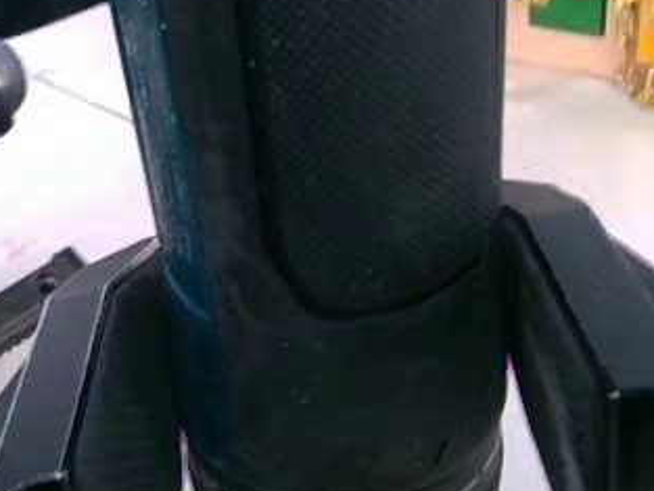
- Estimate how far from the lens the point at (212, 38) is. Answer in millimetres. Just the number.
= 64
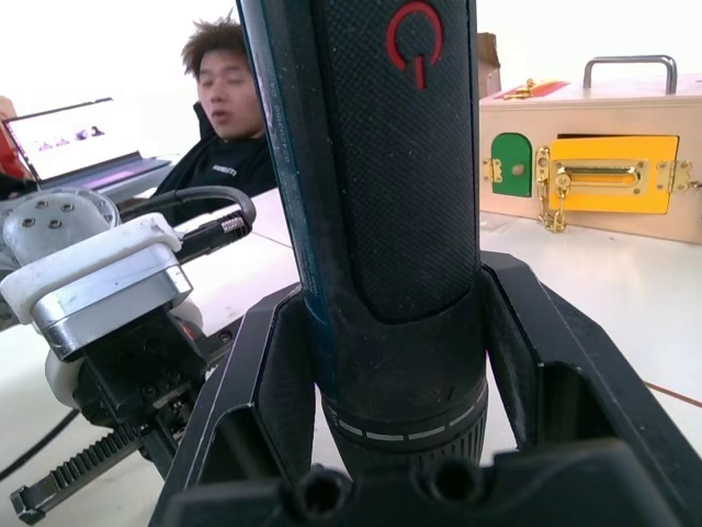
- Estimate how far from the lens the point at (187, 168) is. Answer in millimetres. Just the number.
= 1005
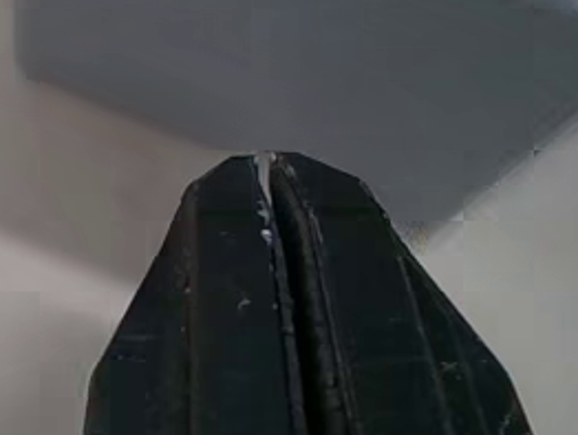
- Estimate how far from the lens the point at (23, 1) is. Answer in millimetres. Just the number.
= 115
